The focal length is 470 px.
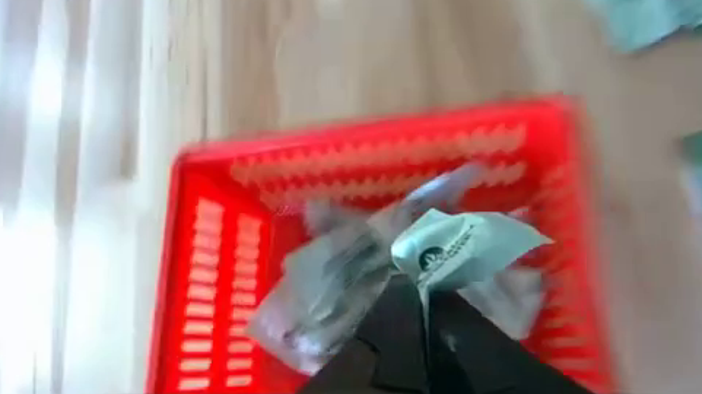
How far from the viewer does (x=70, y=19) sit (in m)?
0.341

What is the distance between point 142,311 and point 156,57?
0.509 feet

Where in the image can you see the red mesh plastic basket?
(207, 247)

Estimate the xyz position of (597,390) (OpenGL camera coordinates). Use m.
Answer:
(0.070, -0.055, -0.126)

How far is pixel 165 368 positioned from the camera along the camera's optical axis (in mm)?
169

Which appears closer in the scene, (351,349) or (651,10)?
(351,349)

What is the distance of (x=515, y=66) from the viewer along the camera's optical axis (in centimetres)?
22.1

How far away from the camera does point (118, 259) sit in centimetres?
26.2

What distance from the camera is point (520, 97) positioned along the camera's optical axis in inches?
8.47

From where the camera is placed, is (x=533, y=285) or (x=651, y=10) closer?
(x=533, y=285)

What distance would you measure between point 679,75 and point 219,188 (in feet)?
0.658

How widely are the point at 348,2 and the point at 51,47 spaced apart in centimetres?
21.5

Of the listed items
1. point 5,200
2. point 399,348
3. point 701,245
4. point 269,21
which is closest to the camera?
point 399,348

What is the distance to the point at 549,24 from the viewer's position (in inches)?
8.72

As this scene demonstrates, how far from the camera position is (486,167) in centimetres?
18.2

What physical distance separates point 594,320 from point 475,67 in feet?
0.452

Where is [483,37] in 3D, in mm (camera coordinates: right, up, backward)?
(65, 78, -231)

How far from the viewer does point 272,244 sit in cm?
22.5
